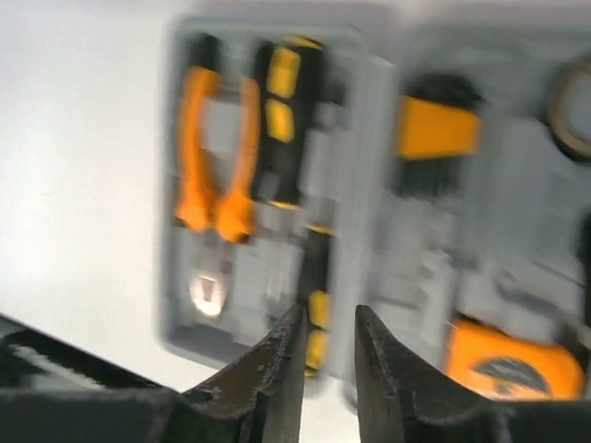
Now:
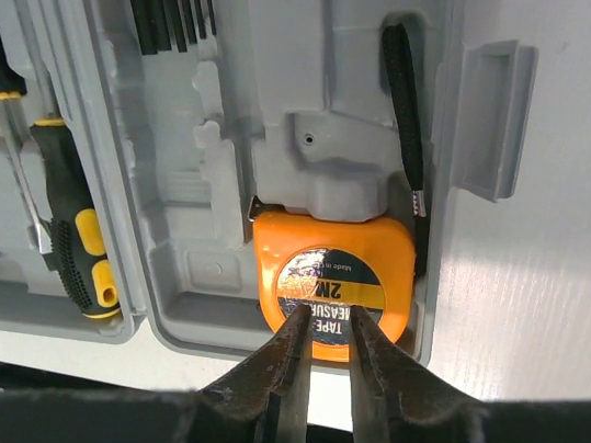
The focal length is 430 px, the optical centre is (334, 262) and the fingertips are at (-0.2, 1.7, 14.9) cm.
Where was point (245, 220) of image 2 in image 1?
[445, 325]
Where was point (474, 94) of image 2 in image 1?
out of view
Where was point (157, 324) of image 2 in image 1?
[345, 389]
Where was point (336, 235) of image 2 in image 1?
[520, 350]
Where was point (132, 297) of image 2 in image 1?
[332, 364]
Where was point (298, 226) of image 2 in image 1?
[492, 338]
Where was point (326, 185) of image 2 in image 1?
[519, 313]
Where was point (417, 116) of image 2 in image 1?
out of view
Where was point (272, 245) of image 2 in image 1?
[468, 347]
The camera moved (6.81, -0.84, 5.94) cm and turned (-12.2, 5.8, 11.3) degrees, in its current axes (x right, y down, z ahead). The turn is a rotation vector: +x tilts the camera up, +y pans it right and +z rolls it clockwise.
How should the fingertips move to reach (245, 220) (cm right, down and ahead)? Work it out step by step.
In image 1: (445, 325)
Lens distortion: small
With the camera's turn undone = (445, 325) rotated by (12.2, -5.8, -11.3) degrees = (400, 215)
Parallax in x = 400 - 245 = 155 px
Pixels from centre = 400 - 334 = 66 px
Depth = (focal length * move right - pixels from centre * move ahead) / parallax = (430 * 6.81 - 66 * 5.94) / 155 = (2928.3 - 392.04) / 155 = 2536.26 / 155 = 16.4 cm
Right of the camera = (x - centre x) * depth / focal length = (245 - 334) * 16.4 / 430 = -3.4 cm
Down from the camera = (y - centre y) * depth / focal length = (220 - 262) * 16.4 / 430 = -1.6 cm
Offset = (right, down, depth) - fingertips = (-3.4, -1.6, 16.4) - (-0.2, 1.7, 14.9) = (-3.2, -3.3, 1.5) cm
Between the fingers? no
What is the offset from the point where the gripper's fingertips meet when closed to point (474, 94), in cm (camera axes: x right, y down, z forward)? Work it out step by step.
In image 1: out of view, so can't triangulate
Estimated depth ~ 12.1 cm
Right of the camera = (x - centre x) * depth / focal length = (474 - 334) * 12.1 / 430 = 3.9 cm
Down from the camera = (y - centre y) * depth / focal length = (94 - 262) * 12.1 / 430 = -4.7 cm
Offset = (right, down, depth) - fingertips = (3.9, -4.7, 12.1) - (-0.2, 1.7, 14.9) = (4.1, -6.4, -2.8) cm
Between the fingers? no
